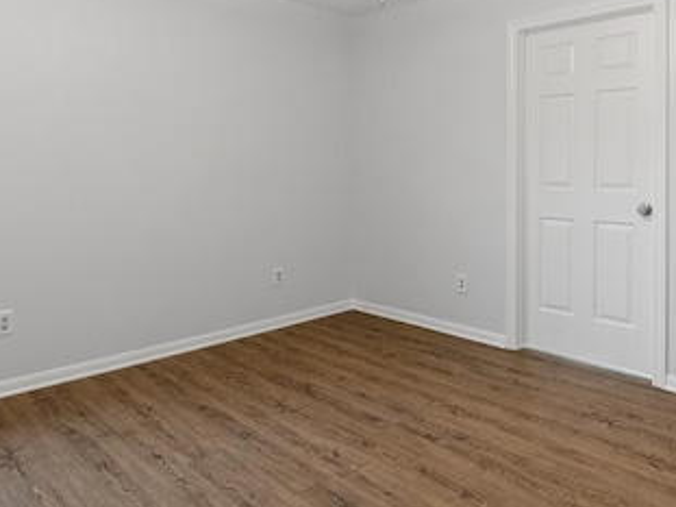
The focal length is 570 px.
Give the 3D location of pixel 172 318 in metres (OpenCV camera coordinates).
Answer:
(-1.05, 0.39, 3.83)

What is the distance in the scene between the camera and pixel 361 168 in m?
4.69

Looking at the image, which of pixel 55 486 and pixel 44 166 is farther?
pixel 44 166

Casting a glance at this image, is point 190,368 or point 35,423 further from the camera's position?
point 190,368

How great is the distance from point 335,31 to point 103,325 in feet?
9.10

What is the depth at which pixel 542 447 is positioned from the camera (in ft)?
8.46

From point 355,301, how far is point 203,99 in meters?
2.09

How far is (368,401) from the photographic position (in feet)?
10.1

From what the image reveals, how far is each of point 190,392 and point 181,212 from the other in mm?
1176

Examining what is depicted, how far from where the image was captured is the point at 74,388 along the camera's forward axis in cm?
334

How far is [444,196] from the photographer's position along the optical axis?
4.13 metres

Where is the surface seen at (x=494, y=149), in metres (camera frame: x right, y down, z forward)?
(1.07, -0.72, 3.76)

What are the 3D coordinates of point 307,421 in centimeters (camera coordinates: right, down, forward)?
(-14, 78, 289)

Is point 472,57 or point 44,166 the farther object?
point 472,57

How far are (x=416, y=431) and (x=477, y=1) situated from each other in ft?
9.09

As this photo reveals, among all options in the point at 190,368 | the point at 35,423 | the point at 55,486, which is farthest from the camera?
the point at 190,368

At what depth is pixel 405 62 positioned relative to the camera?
4.22m

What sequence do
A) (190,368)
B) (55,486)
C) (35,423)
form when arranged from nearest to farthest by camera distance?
(55,486) < (35,423) < (190,368)

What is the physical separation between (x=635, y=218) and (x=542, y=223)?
60 centimetres

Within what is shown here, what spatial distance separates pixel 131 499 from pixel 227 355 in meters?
1.56

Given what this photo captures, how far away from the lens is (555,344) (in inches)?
146

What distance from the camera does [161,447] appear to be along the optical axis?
2667 millimetres

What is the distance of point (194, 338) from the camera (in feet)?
13.0
